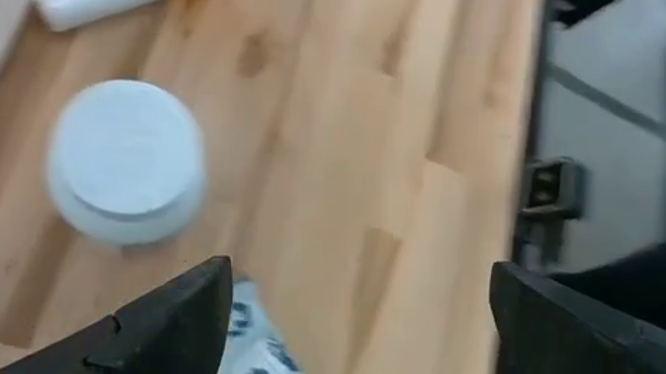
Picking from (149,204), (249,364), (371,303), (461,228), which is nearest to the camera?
(149,204)

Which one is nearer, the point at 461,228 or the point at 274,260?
the point at 274,260

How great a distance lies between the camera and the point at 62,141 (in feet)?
0.521

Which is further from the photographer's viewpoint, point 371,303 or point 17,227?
point 371,303

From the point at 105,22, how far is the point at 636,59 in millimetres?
2473

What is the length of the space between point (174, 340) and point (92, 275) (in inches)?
8.99

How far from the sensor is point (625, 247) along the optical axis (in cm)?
185.7

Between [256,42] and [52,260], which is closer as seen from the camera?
[52,260]

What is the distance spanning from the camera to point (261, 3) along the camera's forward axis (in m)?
0.351

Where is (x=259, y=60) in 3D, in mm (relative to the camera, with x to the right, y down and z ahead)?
(-54, -91, 340)

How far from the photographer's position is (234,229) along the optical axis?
0.307 m

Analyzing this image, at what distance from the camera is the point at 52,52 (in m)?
0.285

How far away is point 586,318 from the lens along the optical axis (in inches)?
2.98

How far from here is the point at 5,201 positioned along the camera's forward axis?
0.259 metres

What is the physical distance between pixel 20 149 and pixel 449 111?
12.43 inches

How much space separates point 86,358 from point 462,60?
16.28 inches

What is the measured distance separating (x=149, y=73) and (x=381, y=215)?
19.0cm

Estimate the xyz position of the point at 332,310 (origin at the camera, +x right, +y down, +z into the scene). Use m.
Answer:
(0.000, 0.086, 0.323)

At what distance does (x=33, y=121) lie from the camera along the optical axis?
273 mm

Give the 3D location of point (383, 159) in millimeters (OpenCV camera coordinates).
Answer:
(40, -21, 365)

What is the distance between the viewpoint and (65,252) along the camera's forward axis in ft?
0.870

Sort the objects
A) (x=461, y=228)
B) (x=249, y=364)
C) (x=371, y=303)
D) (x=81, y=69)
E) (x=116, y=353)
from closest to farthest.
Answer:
(x=116, y=353) → (x=249, y=364) → (x=81, y=69) → (x=371, y=303) → (x=461, y=228)

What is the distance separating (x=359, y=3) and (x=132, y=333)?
0.367 metres
